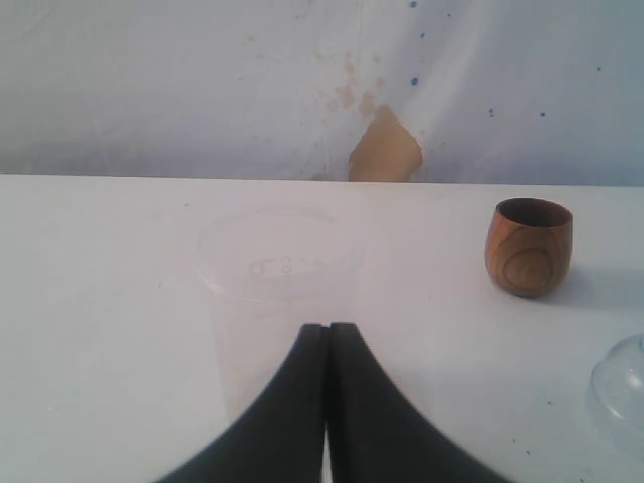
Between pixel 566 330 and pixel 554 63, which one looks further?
pixel 554 63

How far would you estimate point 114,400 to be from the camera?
361mm

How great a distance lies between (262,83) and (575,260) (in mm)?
482

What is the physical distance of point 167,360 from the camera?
0.40 meters

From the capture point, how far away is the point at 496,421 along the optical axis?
0.34 metres

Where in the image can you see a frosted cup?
[278, 292]

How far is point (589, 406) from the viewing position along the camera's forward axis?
1.145ft

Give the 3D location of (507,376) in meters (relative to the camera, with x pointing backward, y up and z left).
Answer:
(-0.377, -0.118, -0.141)

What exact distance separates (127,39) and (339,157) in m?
0.35

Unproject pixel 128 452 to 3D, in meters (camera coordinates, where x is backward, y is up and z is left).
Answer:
(-0.323, -0.150, 0.124)

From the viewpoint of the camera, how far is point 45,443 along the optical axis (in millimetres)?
329

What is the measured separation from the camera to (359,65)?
0.72 m

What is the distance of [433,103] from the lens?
0.73 m

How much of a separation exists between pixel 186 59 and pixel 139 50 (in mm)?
69

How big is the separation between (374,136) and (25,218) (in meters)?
0.49

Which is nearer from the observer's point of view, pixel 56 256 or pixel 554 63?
pixel 56 256

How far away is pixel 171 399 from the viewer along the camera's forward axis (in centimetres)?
36.2

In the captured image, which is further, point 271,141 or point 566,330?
point 271,141
